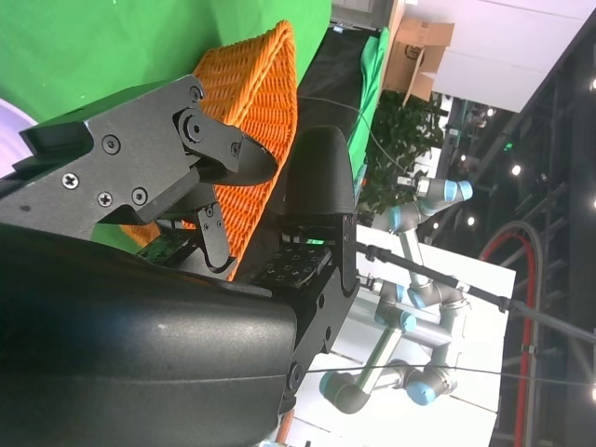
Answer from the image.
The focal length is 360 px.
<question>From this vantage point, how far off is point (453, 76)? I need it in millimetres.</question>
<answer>Around 2473 mm</answer>
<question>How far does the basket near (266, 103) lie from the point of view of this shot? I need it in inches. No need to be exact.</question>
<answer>Around 19 in</answer>
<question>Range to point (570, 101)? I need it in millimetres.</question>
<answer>Around 4162 mm</answer>
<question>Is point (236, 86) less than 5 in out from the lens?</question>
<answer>No</answer>
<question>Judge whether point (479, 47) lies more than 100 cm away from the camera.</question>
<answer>Yes</answer>
